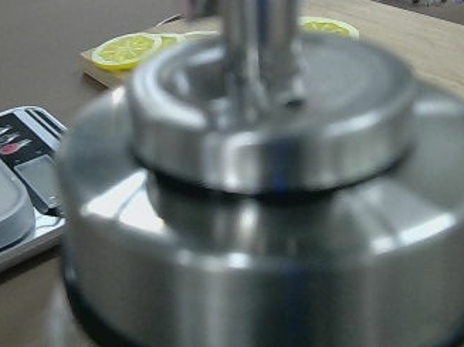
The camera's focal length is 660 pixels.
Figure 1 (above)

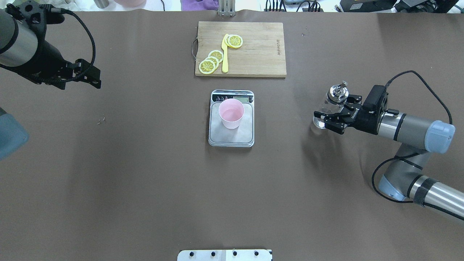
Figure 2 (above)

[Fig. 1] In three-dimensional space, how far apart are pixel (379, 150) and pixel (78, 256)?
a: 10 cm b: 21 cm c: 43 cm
a: 10 cm
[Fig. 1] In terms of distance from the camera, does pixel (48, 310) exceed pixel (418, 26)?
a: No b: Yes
a: No
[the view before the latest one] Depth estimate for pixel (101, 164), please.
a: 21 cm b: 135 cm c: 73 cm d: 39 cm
a: 21 cm
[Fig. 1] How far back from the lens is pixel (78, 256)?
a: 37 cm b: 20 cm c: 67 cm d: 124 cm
b: 20 cm
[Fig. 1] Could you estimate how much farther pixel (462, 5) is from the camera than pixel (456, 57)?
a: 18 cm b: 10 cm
b: 10 cm
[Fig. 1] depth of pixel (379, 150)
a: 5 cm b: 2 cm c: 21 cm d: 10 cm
c: 21 cm
